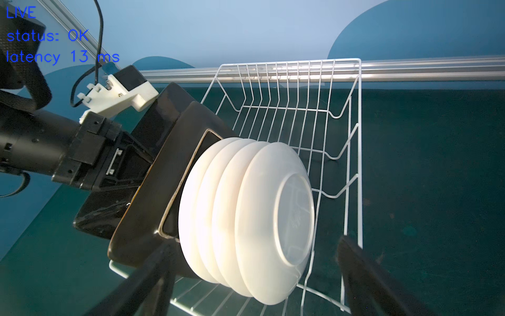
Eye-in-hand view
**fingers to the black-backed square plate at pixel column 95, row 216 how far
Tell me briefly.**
About 20.9 cm straight-line.

